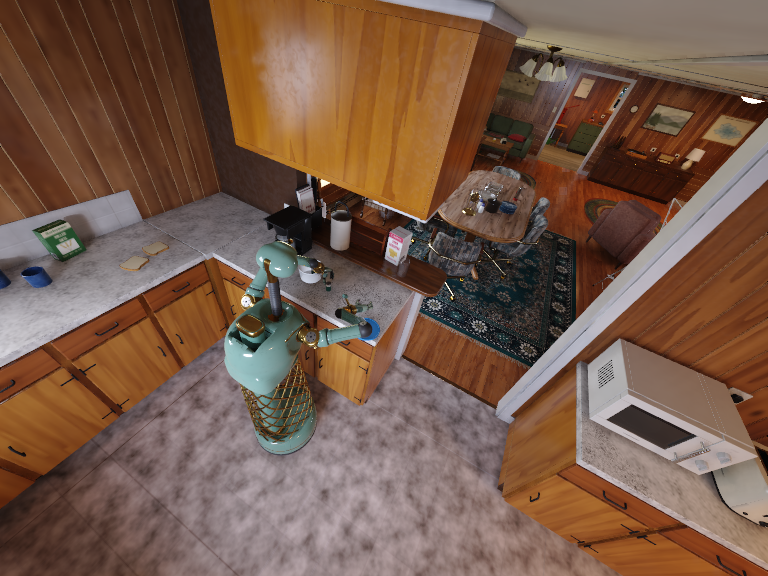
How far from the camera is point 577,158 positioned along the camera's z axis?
897.0 cm

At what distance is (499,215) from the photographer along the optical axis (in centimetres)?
328.1

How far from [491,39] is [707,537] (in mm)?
2045

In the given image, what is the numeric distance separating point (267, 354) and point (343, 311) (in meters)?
0.406

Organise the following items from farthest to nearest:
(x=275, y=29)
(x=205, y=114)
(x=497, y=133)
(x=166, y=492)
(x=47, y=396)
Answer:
(x=497, y=133)
(x=205, y=114)
(x=166, y=492)
(x=47, y=396)
(x=275, y=29)

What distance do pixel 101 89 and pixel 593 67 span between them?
9.038 metres

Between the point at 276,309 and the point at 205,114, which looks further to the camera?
the point at 205,114

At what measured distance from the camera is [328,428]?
79.73 inches

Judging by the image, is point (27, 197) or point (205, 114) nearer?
point (27, 197)

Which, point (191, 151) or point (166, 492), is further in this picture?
point (191, 151)

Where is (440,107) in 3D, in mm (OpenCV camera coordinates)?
(179, -570, 897)

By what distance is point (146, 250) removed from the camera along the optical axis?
5.686ft

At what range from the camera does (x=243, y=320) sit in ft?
3.705

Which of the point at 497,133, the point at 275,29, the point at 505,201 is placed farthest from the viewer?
the point at 497,133

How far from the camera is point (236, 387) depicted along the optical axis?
84.02 inches

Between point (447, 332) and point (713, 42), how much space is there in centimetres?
245.1

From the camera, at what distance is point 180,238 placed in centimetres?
188.2

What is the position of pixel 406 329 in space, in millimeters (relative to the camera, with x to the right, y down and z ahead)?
(178, 328, 2241)

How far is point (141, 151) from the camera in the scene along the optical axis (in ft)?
5.870

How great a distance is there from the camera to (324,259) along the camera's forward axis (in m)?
1.956

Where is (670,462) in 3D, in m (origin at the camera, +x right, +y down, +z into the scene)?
(1.302, 0.793, 1.290)

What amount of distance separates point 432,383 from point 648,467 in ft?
4.540

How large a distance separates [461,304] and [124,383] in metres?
2.871
